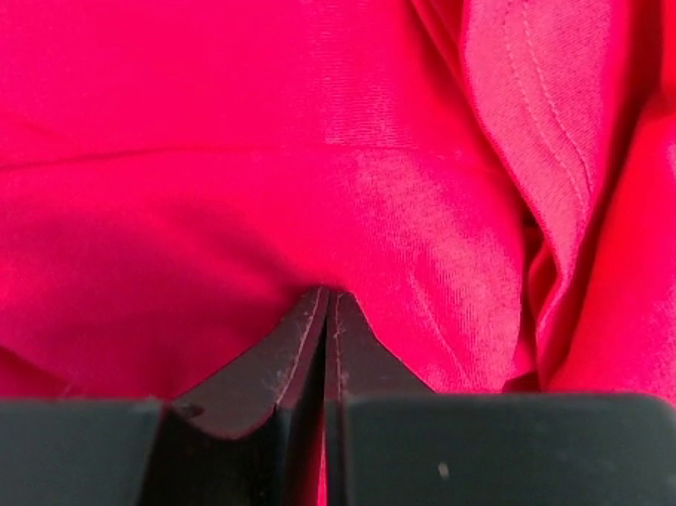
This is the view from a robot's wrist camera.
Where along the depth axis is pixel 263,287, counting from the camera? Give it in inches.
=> Roughly 5.3 inches
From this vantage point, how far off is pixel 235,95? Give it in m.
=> Roughly 0.120 metres
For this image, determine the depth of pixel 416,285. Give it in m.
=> Roughly 0.142 metres
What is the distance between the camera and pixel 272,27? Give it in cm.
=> Roughly 11.8 centimetres
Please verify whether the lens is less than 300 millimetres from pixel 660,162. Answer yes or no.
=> Yes
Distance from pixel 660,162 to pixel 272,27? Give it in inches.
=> Roughly 3.8 inches
